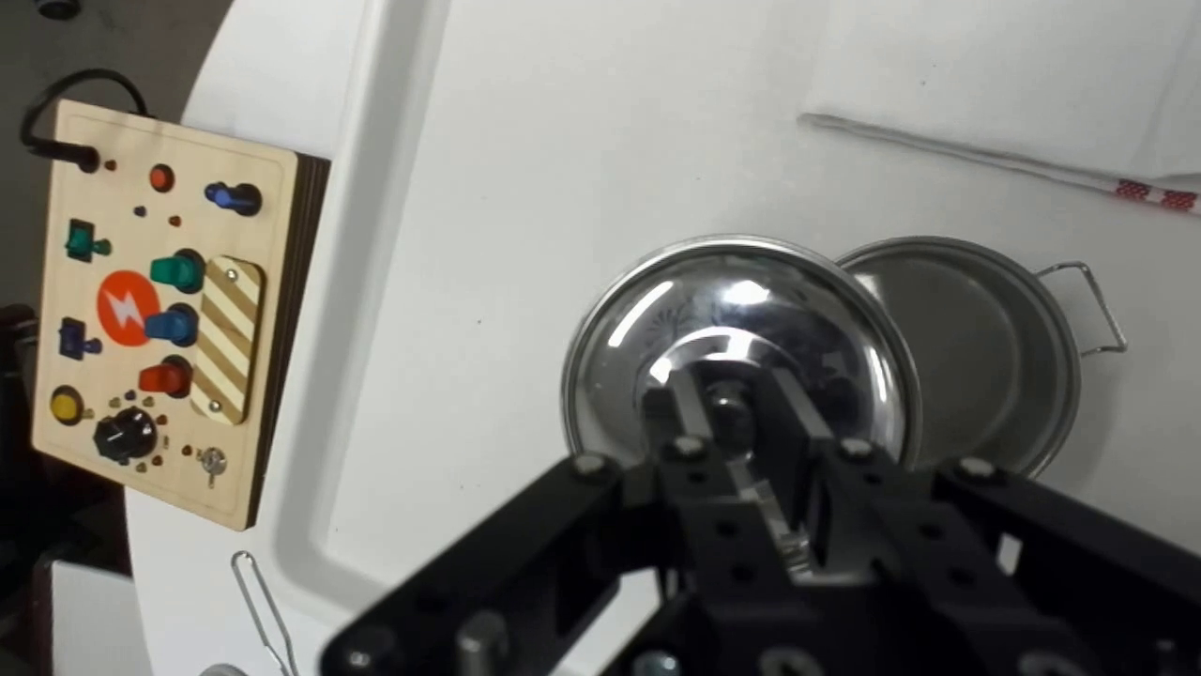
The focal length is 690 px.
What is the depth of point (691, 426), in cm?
14.3
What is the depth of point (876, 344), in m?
0.17
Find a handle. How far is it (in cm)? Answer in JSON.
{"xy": [1119, 345], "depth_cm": 25.3}
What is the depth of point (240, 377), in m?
0.34
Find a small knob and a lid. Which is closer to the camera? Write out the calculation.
Small knob: at (127, 435), depth ≈ 36.3 cm
Lid: at (736, 299), depth ≈ 18.0 cm
Comparison: 18.0 < 36.3
Closer: lid
